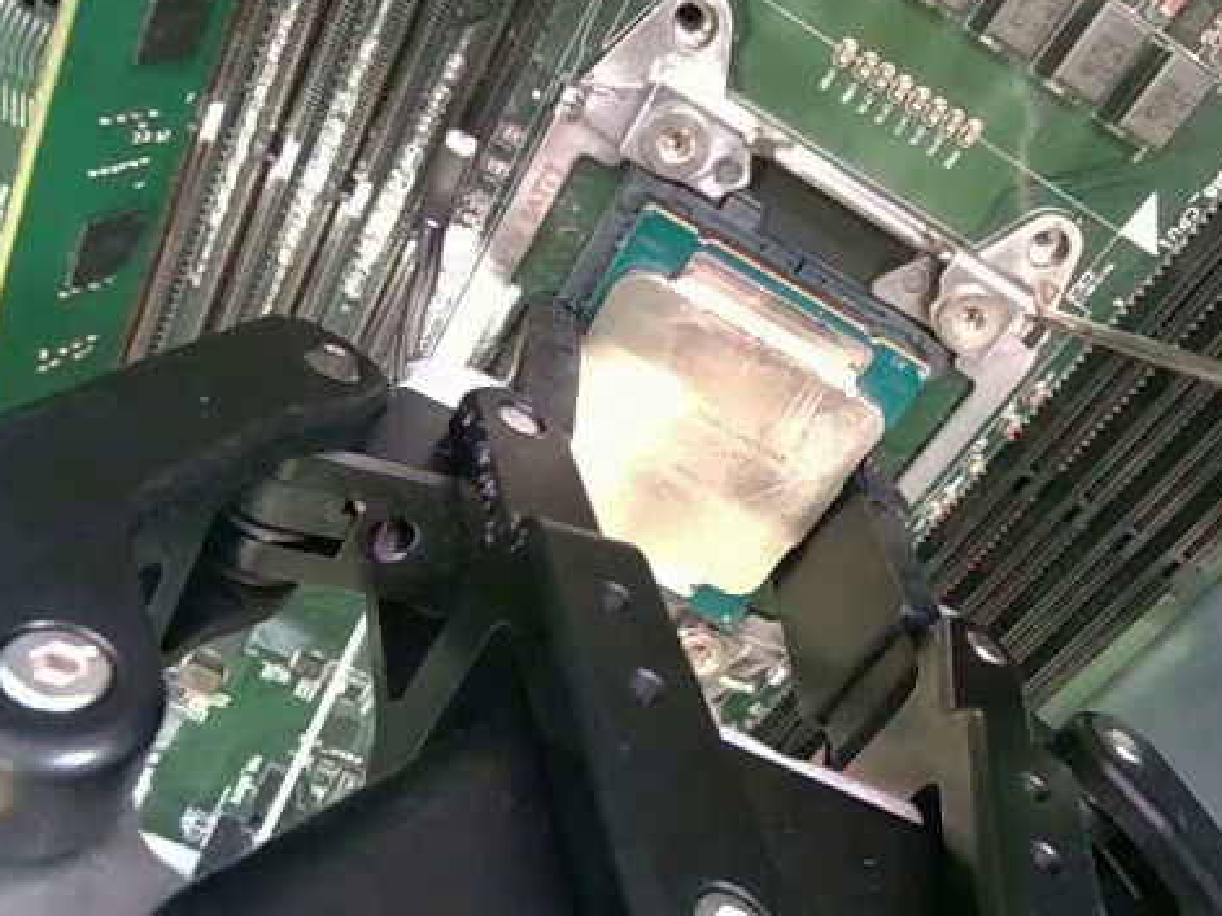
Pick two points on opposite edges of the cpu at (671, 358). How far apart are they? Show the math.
Real size ≈ 4.7 cm
Edges: (573, 279), (837, 493)
Apparent size = √((837 - 573)² + (493 - 279)²) = 340 px
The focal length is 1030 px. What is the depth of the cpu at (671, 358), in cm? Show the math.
Depth = focal length · real size / apparent size = 1030 · 4.7 / 340 = 14.2 cm
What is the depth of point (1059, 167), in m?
0.133
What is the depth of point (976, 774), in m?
0.093
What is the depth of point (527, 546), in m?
0.089
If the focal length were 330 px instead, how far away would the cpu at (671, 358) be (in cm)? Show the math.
Depth = focal length · real size / apparent size = 330 · 4.7 / 340 = 4.6 cm
